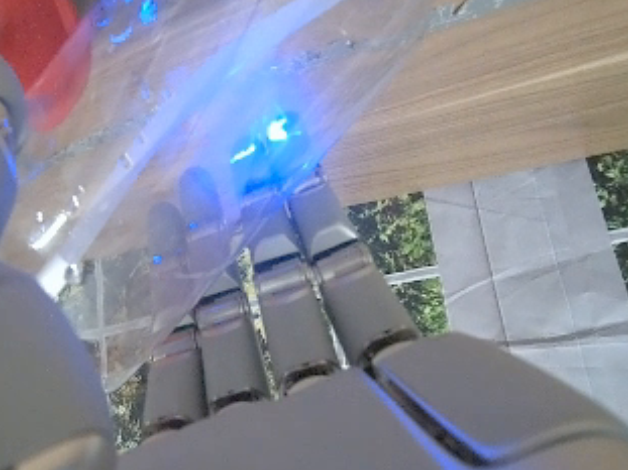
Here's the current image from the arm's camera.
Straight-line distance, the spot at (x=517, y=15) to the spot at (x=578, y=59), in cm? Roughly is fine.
8 centimeters

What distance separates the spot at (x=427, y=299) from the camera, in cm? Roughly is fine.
52 centimeters

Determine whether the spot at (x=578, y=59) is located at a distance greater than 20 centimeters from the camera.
yep

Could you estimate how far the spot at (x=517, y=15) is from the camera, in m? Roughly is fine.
0.31 meters

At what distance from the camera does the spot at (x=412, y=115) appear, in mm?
398 millimeters

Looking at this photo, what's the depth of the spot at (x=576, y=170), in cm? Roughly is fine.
53 centimeters

